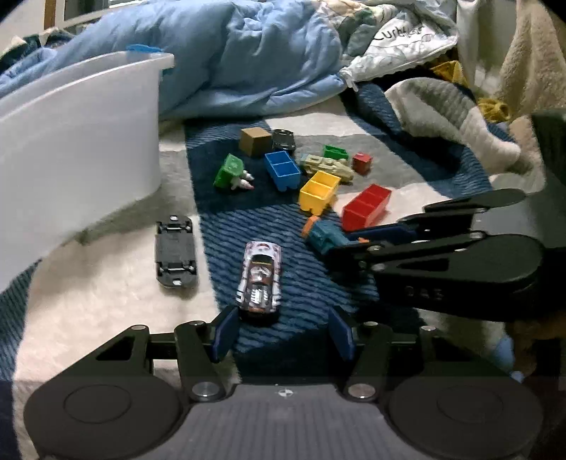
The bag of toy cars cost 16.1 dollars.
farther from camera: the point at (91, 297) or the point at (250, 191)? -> The point at (250, 191), I'd say.
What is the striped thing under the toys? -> A blanket
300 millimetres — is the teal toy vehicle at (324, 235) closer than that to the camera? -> Yes
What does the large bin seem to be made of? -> Plastic
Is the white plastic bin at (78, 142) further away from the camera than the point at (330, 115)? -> No
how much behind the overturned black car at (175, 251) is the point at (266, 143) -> Around 131 millimetres, I think.
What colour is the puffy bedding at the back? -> Light blue
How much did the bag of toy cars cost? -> 16.1 dollars
